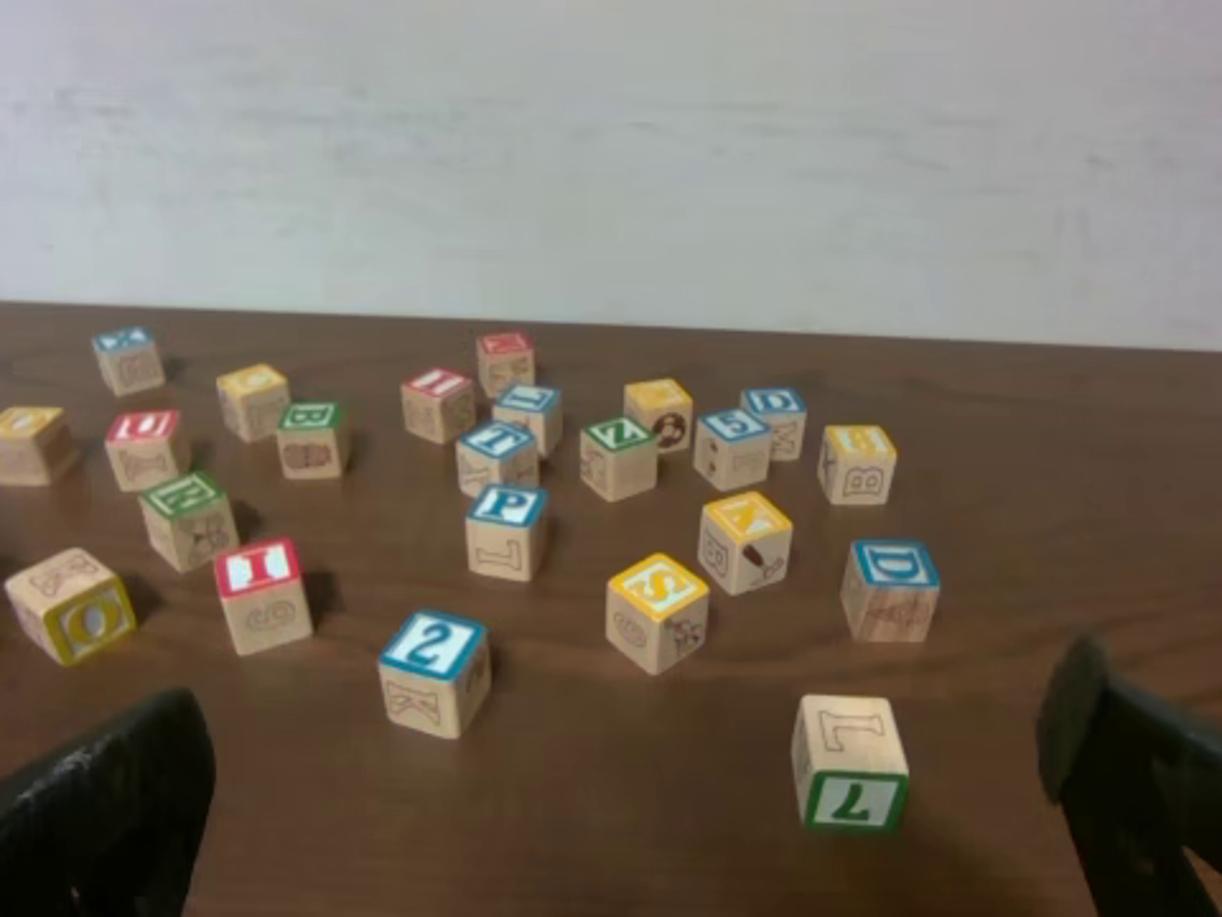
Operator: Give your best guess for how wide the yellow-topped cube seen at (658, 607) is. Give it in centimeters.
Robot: ~4.3 cm.
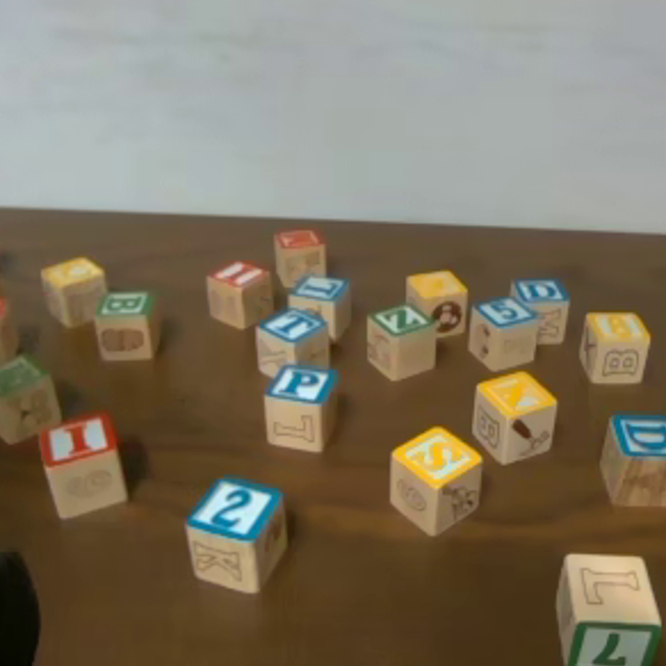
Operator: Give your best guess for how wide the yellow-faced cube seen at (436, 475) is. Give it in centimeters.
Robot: ~4.6 cm.
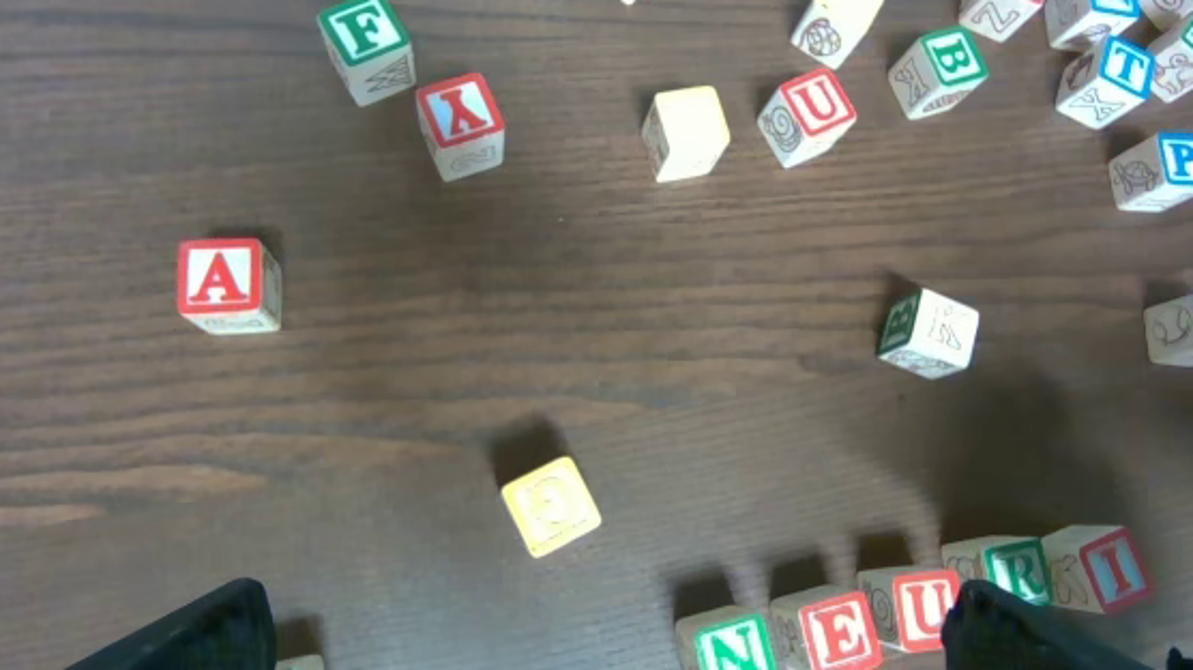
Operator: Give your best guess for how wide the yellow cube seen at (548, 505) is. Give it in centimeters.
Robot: ~3.0 cm.
